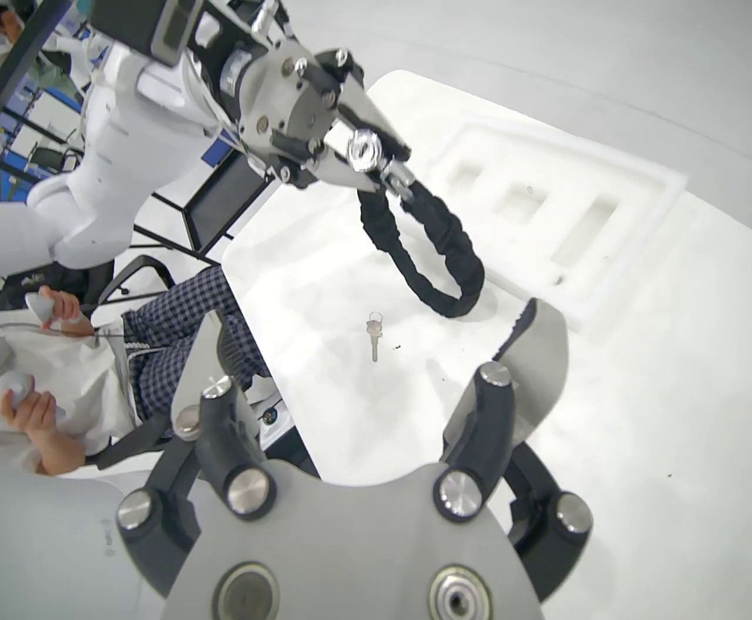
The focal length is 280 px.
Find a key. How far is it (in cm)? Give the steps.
Pixel: (374, 339)
Opposite edges: (374, 312), (374, 361)
Size in pixels = 361 - 312 = 49 px
Physical size: about 7.7 cm
Distance from the camera = focal length * physical size / size in pixels = 280 * 7.7 / 49 = 44.0 cm
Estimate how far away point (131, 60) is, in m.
0.221
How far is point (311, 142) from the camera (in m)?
0.174
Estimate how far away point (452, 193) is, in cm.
40.6
